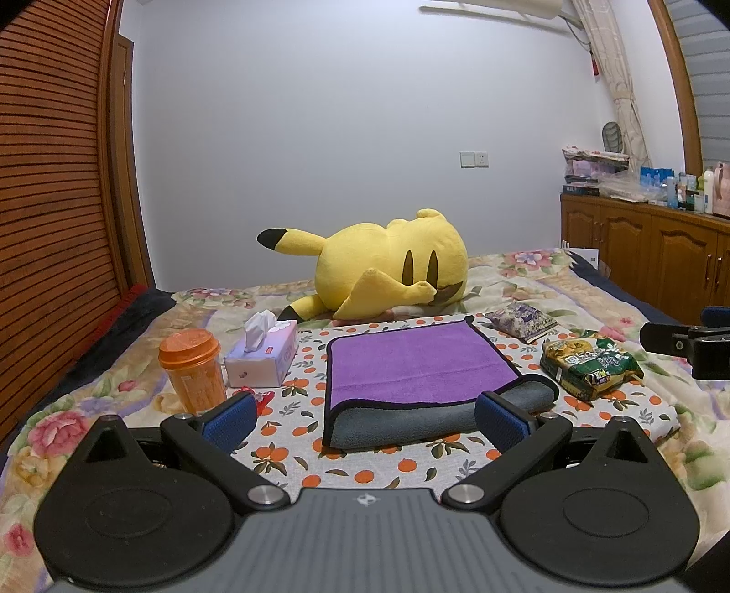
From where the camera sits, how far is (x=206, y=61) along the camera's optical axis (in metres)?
1.405

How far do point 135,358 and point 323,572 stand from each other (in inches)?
30.32

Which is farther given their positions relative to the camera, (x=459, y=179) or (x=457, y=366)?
(x=459, y=179)

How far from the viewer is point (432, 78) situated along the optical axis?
156.5 centimetres

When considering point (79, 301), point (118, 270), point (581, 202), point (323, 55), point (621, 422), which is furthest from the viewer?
point (581, 202)

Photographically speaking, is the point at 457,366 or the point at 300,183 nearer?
the point at 457,366

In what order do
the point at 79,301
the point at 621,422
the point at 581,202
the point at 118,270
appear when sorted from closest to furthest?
1. the point at 621,422
2. the point at 79,301
3. the point at 118,270
4. the point at 581,202

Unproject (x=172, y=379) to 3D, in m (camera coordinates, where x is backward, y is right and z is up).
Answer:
(-0.363, -0.240, -0.078)

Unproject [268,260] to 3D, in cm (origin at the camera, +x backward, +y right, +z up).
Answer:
(-187.0, -56.8, 31.3)

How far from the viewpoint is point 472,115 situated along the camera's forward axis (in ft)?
5.414

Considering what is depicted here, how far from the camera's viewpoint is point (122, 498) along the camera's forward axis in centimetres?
4.7

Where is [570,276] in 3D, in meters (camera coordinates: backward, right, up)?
(-0.987, 0.678, 0.131)

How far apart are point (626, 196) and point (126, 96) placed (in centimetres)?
282.2

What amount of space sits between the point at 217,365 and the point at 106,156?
858 mm

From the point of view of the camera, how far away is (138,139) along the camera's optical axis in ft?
4.996

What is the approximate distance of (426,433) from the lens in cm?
38.2

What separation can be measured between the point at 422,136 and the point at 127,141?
5.713ft

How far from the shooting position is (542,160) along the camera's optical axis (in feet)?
5.729

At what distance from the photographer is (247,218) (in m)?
1.776

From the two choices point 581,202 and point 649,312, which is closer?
point 649,312

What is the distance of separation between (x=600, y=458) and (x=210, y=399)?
41.9 cm

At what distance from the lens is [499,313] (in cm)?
65.5

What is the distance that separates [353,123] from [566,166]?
1.351 meters
